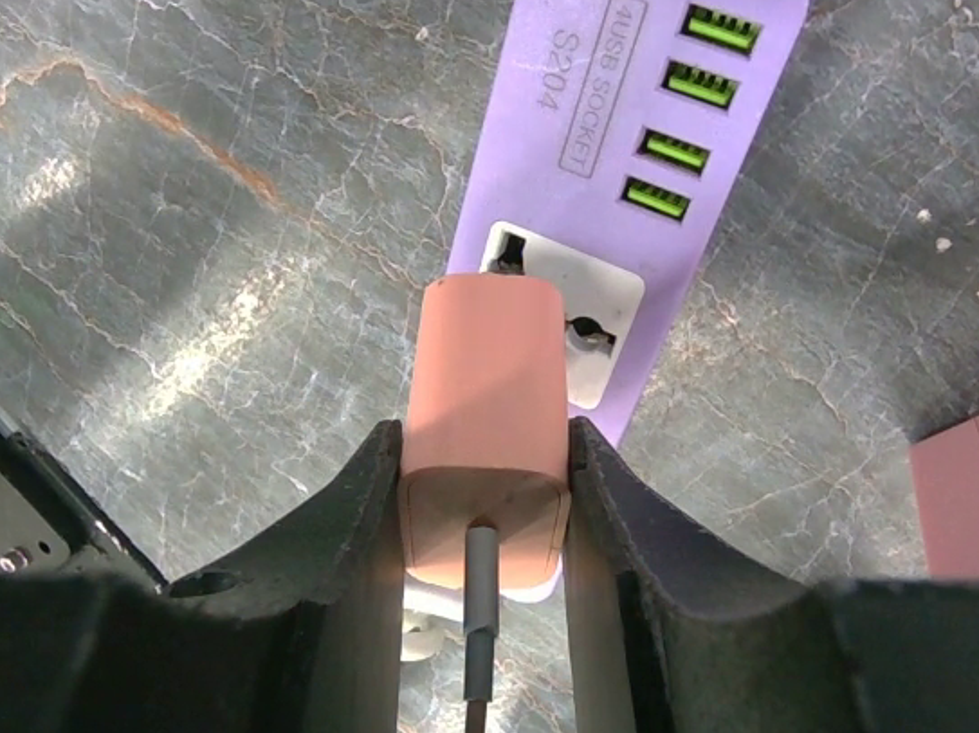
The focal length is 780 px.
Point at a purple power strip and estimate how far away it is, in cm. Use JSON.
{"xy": [594, 42], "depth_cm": 13.6}
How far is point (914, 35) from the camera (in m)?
0.145
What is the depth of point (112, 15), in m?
0.207
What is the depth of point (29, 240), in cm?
25.6
